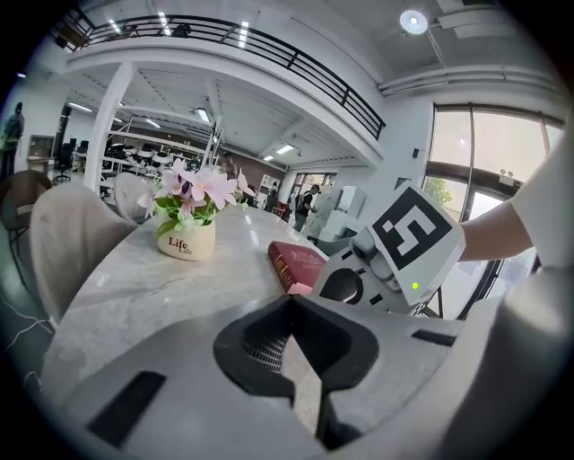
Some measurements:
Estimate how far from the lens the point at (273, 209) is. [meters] 4.74
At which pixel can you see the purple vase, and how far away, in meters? Not found.
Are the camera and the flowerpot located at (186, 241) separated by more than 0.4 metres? No.
